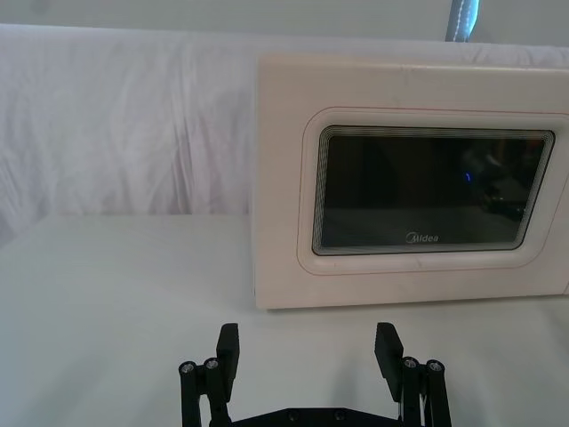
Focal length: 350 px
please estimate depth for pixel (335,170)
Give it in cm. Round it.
31 cm

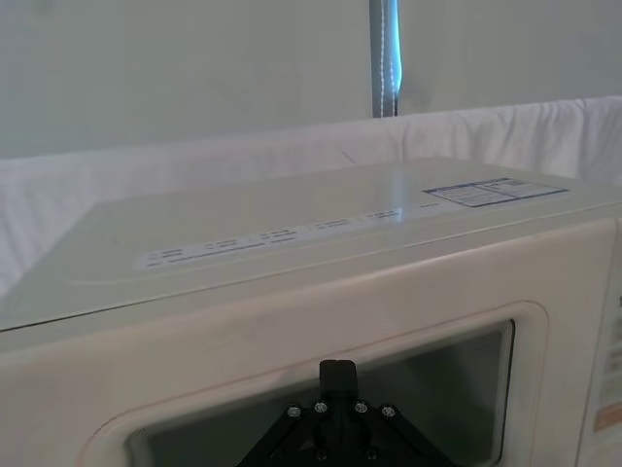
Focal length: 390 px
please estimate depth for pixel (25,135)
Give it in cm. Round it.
65 cm

